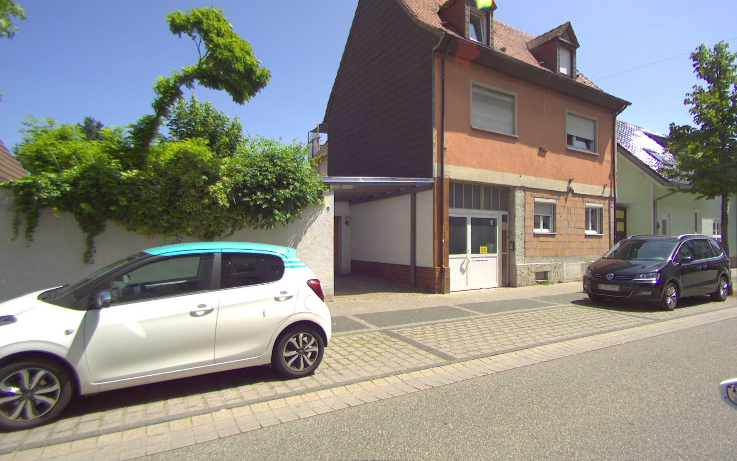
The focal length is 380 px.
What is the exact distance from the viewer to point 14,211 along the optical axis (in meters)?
6.32

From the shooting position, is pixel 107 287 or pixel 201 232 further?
pixel 201 232

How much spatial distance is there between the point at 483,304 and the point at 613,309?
2.75m

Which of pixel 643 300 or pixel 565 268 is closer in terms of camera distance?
pixel 643 300

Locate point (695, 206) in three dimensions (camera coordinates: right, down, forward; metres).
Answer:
(17.54, -1.38, 20.46)

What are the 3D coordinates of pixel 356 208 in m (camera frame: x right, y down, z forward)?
(-0.59, -0.91, 14.50)

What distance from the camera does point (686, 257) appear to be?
8964 millimetres

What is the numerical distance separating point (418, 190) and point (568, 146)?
7.04 meters

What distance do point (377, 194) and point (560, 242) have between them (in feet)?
23.1

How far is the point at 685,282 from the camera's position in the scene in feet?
30.0

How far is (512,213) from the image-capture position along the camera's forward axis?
41.5 ft

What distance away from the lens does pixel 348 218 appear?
1499cm

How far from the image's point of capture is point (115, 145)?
724 cm

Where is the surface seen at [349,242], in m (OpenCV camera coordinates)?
(-0.84, 0.35, 14.89)

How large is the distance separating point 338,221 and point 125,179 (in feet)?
28.2

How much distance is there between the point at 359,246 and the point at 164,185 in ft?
26.2

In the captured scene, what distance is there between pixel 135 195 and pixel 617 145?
19.8m

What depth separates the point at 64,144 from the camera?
7693 millimetres

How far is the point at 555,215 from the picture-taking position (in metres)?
13.9

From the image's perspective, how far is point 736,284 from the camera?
13.0m

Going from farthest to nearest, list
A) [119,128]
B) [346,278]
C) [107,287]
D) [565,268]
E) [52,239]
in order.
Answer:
[565,268]
[346,278]
[119,128]
[52,239]
[107,287]

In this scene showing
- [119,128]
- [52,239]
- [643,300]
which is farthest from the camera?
[643,300]

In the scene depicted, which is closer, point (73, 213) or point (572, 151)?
point (73, 213)
